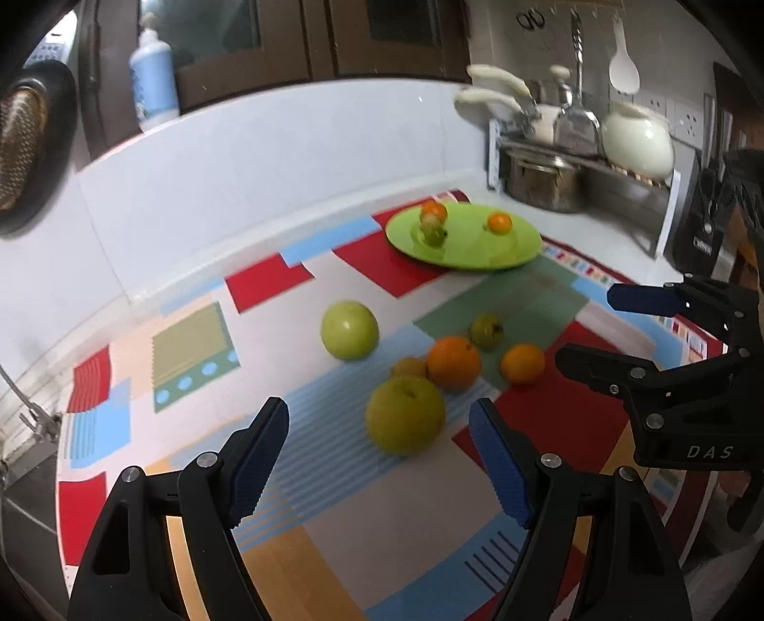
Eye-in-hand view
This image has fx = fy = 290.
Planning a pinch grasp on the big green fruit at pixel <407, 408>: how wide is it?
48 mm.
Which is farther from the spot the photo was taken from, the big green fruit at pixel <407, 408> or the small green fruit at pixel <486, 330>?
The small green fruit.
Camera-to-green plate at pixel <471, 246> range?
373 mm.
